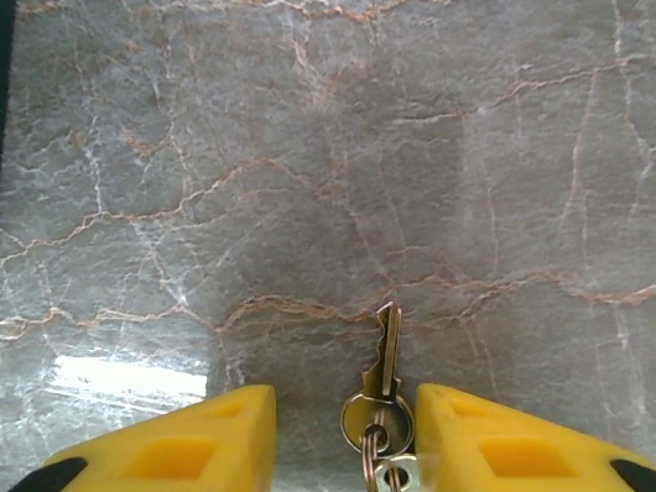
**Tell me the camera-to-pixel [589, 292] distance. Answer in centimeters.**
9

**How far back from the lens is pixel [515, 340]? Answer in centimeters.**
9

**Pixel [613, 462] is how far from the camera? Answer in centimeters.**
6

